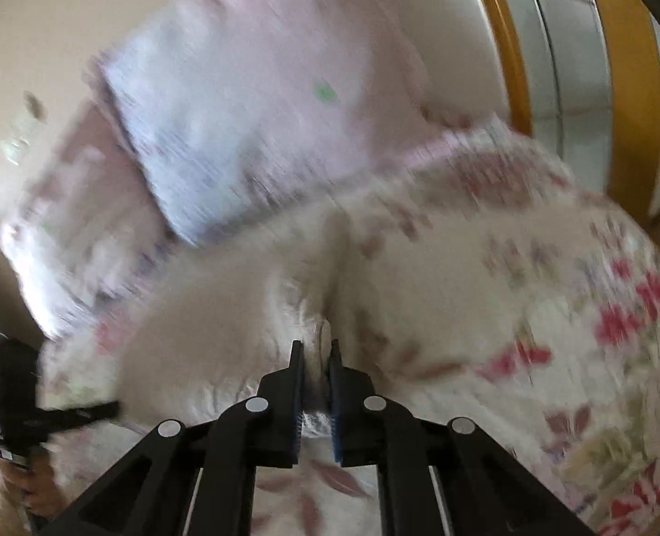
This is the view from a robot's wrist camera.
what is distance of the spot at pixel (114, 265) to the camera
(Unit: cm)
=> Depth: 37.5 cm.
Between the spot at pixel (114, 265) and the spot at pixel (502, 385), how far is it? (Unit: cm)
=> Around 52.6 cm.
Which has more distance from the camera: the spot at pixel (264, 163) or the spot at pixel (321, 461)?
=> The more distant is the spot at pixel (264, 163).
